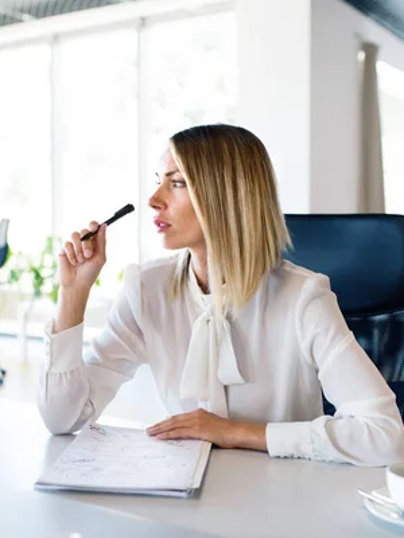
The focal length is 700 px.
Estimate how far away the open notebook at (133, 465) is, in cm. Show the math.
Edge pixels: (46, 467), (204, 475)
Real span ≈ 22.4 cm
Span in the image = √((204 - 46)² + (475 - 467)²) = 158 px
Depth = focal length × real span / span in the image = 700 × 22.4 / 158 = 99.2 cm
